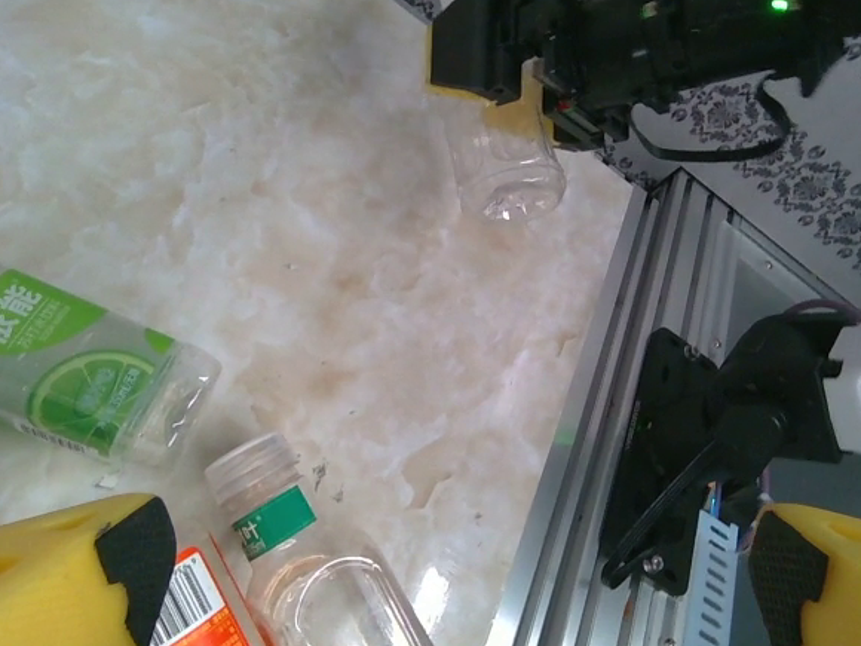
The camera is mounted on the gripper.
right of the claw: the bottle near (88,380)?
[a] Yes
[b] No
b
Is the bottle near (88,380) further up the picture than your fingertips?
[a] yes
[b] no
a
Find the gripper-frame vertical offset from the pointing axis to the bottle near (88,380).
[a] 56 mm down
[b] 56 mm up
a
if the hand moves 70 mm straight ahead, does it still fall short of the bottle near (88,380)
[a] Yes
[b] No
a
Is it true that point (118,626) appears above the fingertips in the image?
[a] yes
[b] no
b
